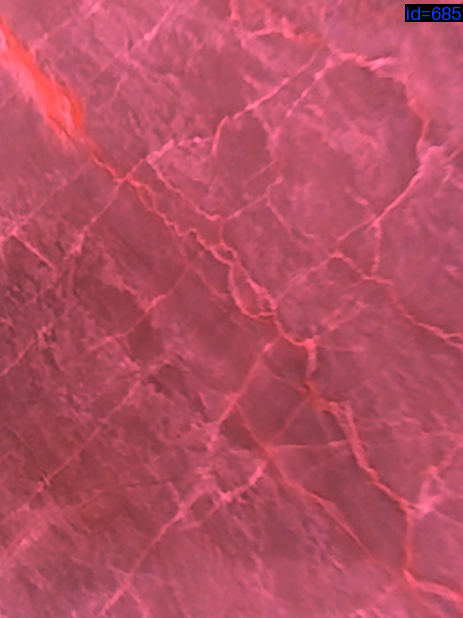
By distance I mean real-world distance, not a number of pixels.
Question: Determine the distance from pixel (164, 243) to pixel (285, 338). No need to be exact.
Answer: The vector from pixel (164, 243) to pixel (285, 338) has a length of 23mm.

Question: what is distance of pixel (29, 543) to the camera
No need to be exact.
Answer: Pixel (29, 543) is at a depth of 100mm.

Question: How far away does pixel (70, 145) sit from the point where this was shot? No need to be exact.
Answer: Pixel (70, 145) appears at a camera distance of 111mm.

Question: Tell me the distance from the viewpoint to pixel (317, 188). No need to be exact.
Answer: From the lens, pixel (317, 188) is about 105mm away.

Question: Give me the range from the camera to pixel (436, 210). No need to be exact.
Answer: Pixel (436, 210) has a depth from the camera of 103mm.

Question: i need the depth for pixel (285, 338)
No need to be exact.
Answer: Pixel (285, 338) sits 102mm from the camera.

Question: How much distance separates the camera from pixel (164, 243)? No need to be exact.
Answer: The distance between the lens and pixel (164, 243) is 106mm.

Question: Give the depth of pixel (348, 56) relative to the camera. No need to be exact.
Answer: Looking through the camera, pixel (348, 56) is about 109mm away.

